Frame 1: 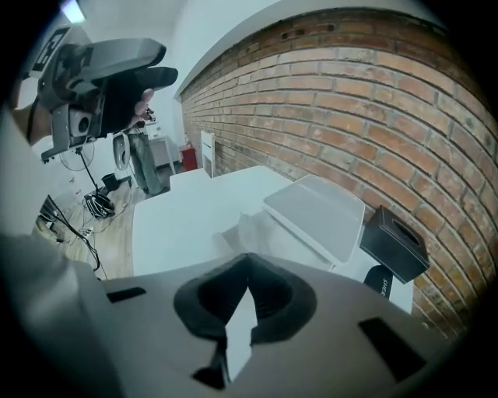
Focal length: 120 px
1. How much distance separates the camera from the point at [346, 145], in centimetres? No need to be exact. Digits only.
28
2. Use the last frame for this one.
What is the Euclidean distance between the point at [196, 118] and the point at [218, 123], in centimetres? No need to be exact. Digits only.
64
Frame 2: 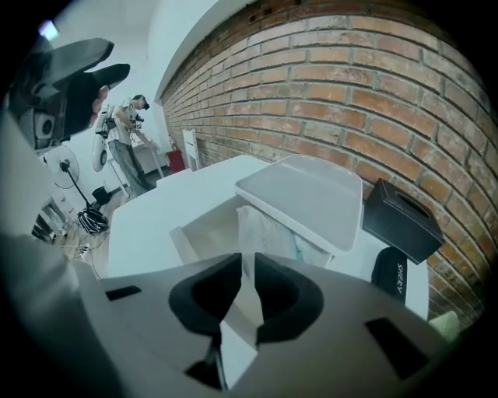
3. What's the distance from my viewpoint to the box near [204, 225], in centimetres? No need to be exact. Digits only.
16
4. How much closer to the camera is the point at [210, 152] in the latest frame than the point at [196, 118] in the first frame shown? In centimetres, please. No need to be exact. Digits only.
36
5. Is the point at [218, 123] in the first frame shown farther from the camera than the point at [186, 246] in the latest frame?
yep
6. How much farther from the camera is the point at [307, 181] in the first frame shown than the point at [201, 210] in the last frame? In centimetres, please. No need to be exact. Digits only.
6
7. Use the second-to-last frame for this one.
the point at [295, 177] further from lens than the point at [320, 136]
yep
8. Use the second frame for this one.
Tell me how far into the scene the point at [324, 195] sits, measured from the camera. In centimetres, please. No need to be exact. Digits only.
17
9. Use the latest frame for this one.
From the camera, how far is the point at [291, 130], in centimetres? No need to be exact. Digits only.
35
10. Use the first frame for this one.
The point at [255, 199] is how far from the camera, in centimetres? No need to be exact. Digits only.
38
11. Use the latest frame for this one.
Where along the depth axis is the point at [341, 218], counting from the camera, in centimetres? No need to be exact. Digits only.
14
